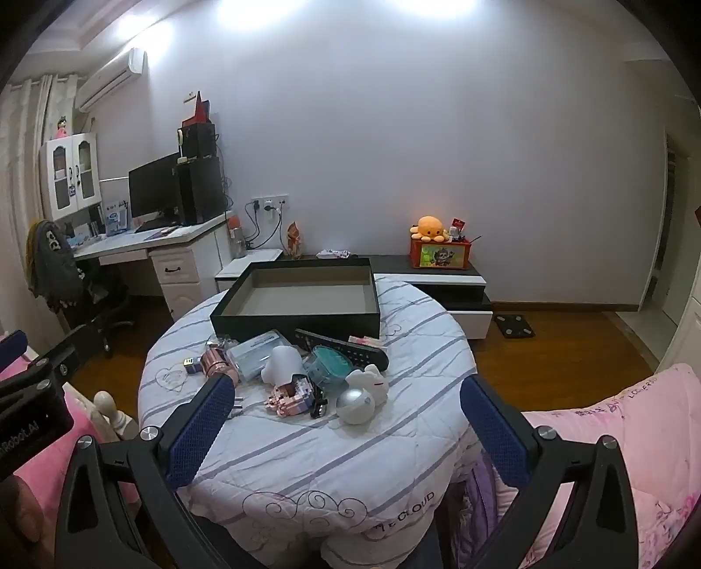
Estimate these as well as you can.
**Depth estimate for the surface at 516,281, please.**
165.9 cm

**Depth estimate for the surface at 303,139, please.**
135.2 cm

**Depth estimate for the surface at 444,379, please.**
34.5 cm

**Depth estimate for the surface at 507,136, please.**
121.1 cm

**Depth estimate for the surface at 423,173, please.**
140.2 cm

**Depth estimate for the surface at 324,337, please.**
38.2 cm

